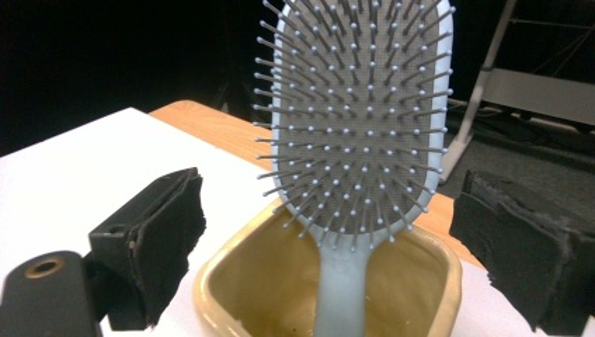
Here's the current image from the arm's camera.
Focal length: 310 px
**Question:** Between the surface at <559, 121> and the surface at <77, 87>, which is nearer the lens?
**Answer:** The surface at <77, 87>.

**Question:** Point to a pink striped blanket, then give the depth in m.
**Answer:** No pink striped blanket in this image.

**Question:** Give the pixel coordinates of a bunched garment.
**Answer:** No bunched garment in this image.

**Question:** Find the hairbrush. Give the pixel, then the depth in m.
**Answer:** <358, 120>, 0.093 metres

